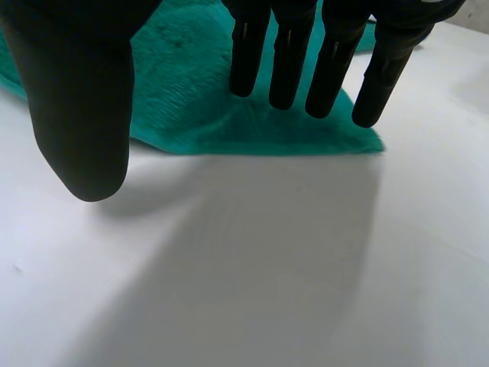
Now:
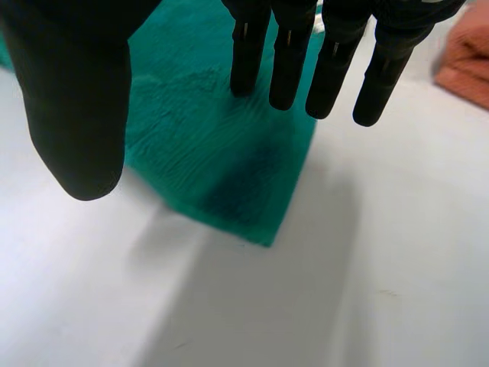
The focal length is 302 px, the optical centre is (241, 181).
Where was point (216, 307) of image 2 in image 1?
out of view
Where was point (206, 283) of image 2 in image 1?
out of view
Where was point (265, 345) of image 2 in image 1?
out of view
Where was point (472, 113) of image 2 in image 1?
out of view
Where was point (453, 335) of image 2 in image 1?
out of view
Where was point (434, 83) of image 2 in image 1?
out of view
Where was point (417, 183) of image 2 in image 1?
out of view
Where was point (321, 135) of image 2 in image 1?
[390, 208]
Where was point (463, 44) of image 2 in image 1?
out of view
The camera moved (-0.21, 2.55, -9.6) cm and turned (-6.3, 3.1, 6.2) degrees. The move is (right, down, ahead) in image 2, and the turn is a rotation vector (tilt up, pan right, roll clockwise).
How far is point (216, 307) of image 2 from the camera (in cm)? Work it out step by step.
In image 1: out of view, so can't triangulate
Estimated depth ~ 14.5 cm
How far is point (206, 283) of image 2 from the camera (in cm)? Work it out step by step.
In image 1: out of view, so can't triangulate
Estimated depth ~ 15.0 cm
